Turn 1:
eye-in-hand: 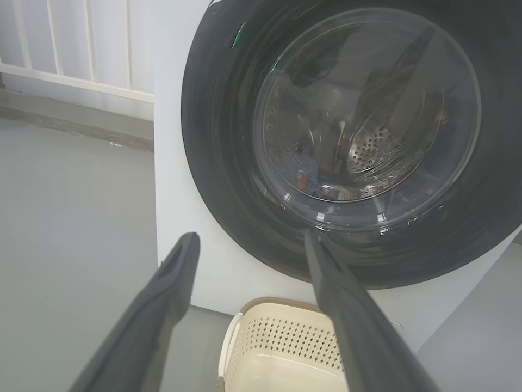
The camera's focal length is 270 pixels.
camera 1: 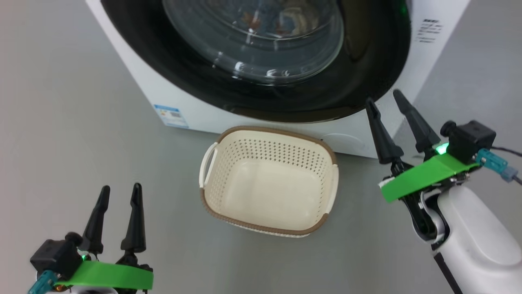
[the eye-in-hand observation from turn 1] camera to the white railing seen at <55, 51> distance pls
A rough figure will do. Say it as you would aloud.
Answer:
one hundred nineteen centimetres
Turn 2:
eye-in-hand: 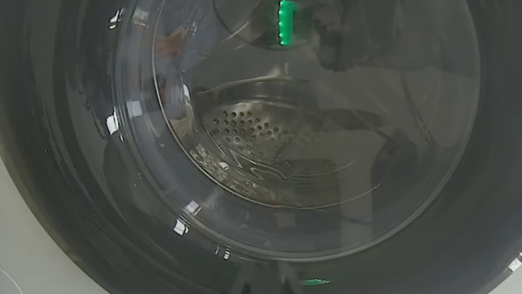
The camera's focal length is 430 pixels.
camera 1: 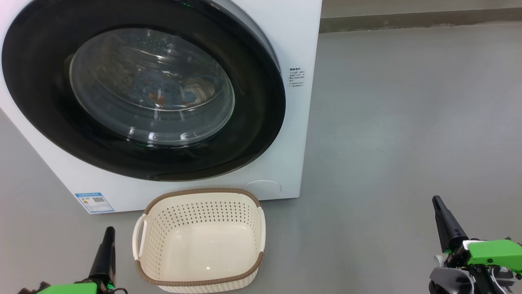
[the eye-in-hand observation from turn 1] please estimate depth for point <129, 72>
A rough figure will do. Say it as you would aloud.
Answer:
one hundred twenty-one centimetres
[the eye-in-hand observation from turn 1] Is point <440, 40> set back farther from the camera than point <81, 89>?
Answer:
no
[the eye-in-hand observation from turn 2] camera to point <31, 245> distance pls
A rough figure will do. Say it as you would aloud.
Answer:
forty-five centimetres
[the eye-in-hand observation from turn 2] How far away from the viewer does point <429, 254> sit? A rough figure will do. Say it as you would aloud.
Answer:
thirty-seven centimetres
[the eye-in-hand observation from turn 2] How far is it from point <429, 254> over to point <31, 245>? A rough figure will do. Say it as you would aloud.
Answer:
forty-one centimetres
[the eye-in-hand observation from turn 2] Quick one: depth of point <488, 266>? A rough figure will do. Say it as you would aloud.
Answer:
thirty-five centimetres
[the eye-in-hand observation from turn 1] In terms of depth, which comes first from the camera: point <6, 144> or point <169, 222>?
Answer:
point <169, 222>
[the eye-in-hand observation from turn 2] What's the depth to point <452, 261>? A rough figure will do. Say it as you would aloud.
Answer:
thirty-six centimetres
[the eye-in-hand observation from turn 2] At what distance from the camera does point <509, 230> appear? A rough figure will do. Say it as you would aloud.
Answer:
thirty-four centimetres
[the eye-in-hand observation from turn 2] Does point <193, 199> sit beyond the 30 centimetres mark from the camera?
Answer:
yes
